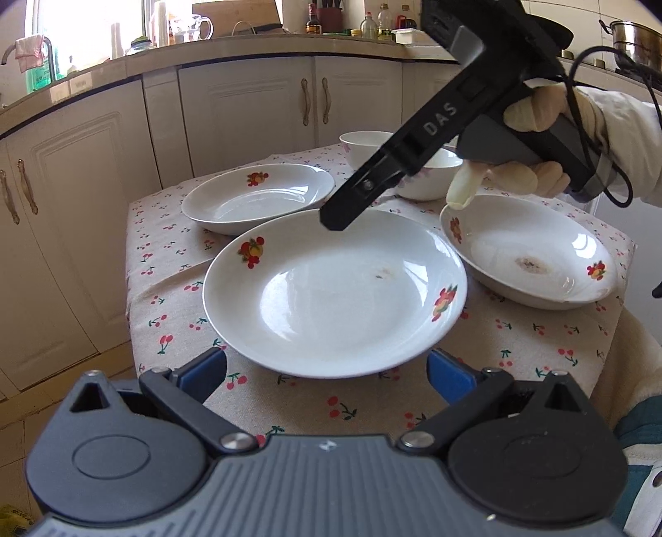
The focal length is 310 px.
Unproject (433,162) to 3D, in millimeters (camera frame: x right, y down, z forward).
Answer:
(145, -158, 385)

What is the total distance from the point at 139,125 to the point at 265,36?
36.2cm

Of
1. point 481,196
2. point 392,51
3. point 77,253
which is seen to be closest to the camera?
point 481,196

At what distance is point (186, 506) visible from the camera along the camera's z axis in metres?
0.035

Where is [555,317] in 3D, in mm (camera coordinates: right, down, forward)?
(178, 31, 192)

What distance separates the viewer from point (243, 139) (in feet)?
2.378

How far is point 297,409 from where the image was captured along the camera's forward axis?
0.511 ft

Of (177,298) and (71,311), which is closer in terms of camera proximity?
(177,298)

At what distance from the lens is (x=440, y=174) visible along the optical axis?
1.034ft

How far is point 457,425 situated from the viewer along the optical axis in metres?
0.064

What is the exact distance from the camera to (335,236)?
0.273 metres

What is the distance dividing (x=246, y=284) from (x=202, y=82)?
635 millimetres

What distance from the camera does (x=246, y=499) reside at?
0.128 feet

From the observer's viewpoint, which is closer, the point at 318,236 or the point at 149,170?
the point at 318,236

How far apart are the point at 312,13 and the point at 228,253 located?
1.312 metres

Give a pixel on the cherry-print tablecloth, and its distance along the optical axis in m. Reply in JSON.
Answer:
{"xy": [166, 289], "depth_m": 0.247}

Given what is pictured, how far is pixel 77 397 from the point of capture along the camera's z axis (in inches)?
2.42

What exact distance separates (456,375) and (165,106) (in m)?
0.757
